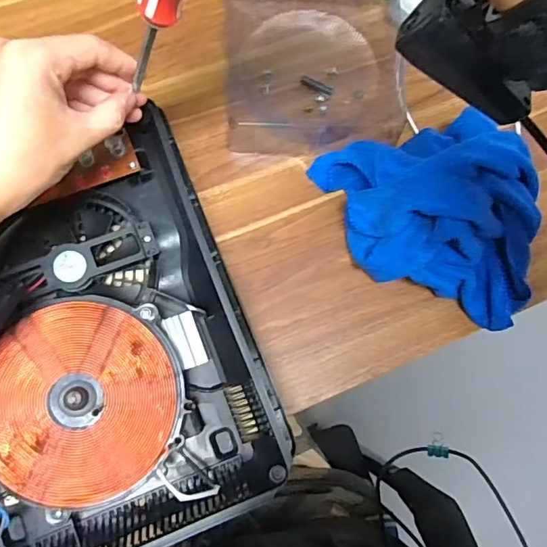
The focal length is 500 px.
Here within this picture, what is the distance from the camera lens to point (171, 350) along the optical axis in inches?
15.42

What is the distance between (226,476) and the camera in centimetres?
40.6

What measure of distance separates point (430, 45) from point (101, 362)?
308 mm

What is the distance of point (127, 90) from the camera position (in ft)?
1.160

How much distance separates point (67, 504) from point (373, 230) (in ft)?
1.071

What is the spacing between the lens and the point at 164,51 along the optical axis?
484 mm

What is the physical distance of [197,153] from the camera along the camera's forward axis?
1.571 ft

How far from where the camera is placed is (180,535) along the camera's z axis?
0.364 meters

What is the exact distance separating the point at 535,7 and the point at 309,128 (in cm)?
33.0

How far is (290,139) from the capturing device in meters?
0.499

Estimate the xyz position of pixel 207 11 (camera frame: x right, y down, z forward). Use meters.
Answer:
(-0.065, -0.254, 0.499)

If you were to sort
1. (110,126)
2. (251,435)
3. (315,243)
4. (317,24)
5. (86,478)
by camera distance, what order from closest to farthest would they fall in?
1. (110,126)
2. (86,478)
3. (251,435)
4. (315,243)
5. (317,24)

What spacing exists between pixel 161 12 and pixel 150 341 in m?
0.228

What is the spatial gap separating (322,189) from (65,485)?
334 mm

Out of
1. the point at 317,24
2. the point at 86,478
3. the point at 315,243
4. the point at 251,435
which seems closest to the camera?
the point at 86,478

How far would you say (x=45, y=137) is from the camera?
0.976ft

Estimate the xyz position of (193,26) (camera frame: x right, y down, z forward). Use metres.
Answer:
(-0.078, -0.240, 0.497)

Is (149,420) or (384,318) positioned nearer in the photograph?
(149,420)

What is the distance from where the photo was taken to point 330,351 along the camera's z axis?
17.75 inches

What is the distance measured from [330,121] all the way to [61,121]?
0.914 ft

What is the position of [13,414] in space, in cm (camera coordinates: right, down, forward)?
(-19.6, 10.7, 37.0)

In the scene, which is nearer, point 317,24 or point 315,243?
point 315,243

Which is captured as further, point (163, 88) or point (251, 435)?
point (163, 88)
